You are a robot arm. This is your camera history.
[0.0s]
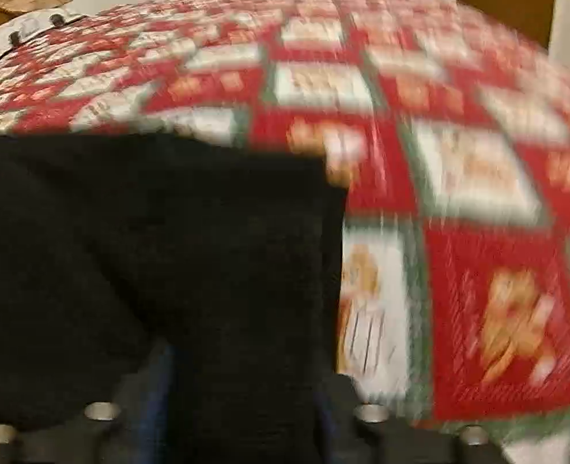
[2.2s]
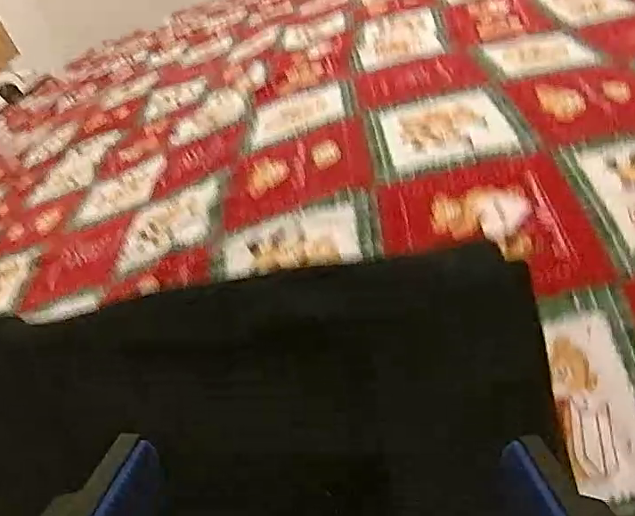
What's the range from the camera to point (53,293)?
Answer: 34.4 cm
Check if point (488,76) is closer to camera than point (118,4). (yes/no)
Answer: yes
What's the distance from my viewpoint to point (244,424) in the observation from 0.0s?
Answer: 9.1 cm
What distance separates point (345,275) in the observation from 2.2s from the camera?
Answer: 19.2 cm
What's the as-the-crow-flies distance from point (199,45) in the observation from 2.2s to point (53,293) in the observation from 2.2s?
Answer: 63.4 cm
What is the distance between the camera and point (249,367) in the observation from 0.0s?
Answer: 10.1 cm
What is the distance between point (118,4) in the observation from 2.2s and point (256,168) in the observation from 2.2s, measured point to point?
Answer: 225.7 cm
